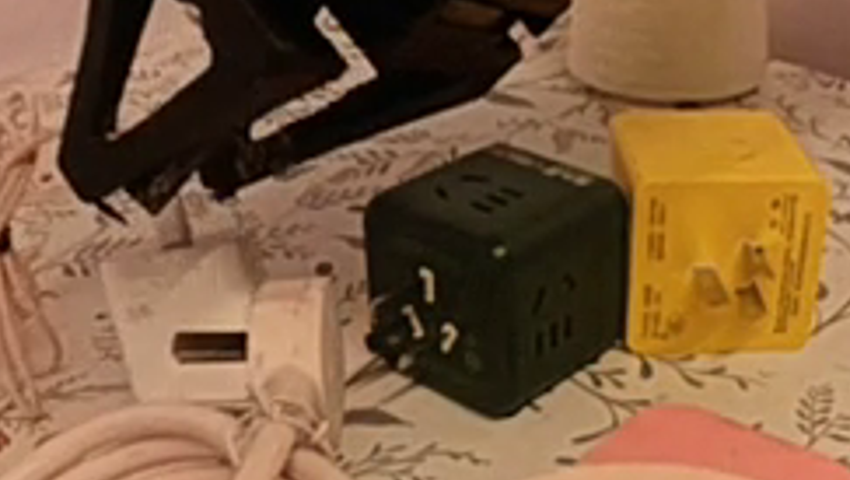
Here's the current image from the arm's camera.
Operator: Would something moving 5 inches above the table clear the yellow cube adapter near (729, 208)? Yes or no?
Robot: yes
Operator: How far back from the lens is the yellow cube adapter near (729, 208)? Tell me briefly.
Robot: The yellow cube adapter near (729, 208) sits about 13.6 inches away.
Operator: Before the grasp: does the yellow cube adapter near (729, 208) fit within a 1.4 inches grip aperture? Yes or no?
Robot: no
